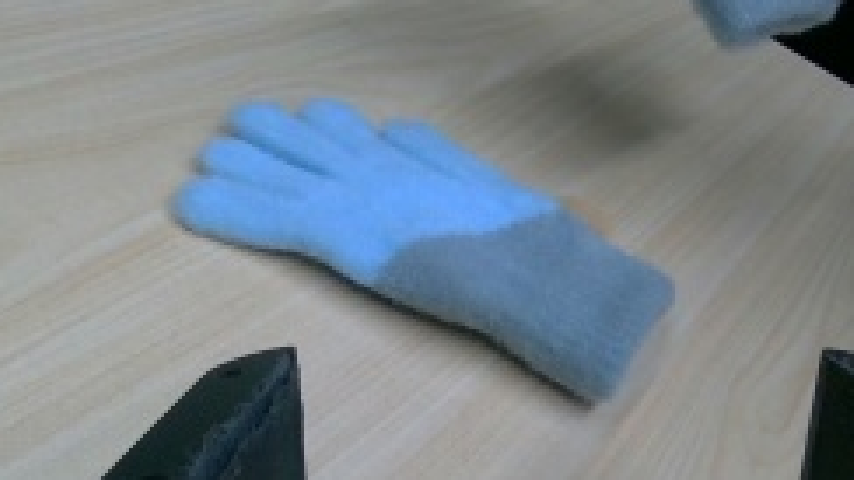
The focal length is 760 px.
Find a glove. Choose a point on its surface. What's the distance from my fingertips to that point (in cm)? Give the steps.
Where the fingertips would meet: pixel (555, 401), depth ≈ 11.4 cm
Glove: pixel (362, 197), depth ≈ 20.8 cm
Forward = object depth - fingertip depth = 20.8 - 11.4 = 9.4 cm
Right of the fingertips ≈ -4.5 cm
Down from the fingertips ≈ -4.9 cm
Straight-line distance = √(forward² + right² + down²) = √(9.4² + (-4.5)² + (-4.9)²) = 11.5 cm
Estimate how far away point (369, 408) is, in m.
0.174
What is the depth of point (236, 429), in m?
0.079
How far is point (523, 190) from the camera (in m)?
0.233
